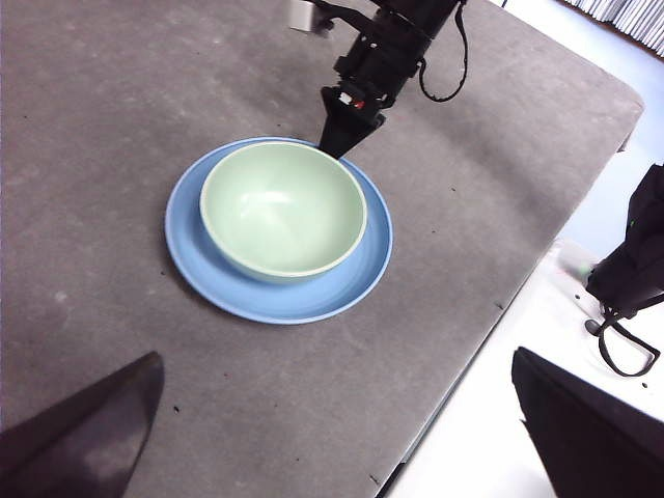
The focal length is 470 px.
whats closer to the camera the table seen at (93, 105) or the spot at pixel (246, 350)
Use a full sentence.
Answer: Between the table seen at (93, 105) and the spot at pixel (246, 350), the one that comes first in depth is the spot at pixel (246, 350).
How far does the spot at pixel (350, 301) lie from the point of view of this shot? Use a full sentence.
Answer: The estimated depth of the spot at pixel (350, 301) from the camera is 42cm.
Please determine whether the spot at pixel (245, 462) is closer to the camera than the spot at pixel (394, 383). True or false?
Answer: True
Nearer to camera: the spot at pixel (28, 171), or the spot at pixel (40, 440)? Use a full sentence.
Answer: Out of the spot at pixel (28, 171) and the spot at pixel (40, 440), closest to the camera is the spot at pixel (40, 440).
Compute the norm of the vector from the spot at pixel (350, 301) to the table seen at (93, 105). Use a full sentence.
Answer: The distance from the spot at pixel (350, 301) to the table seen at (93, 105) is 36cm.
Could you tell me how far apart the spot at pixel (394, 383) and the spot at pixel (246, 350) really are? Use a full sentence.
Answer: The straight-line distance between the spot at pixel (394, 383) and the spot at pixel (246, 350) is 13cm.
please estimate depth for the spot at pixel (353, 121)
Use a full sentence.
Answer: The spot at pixel (353, 121) sits 47cm from the camera.
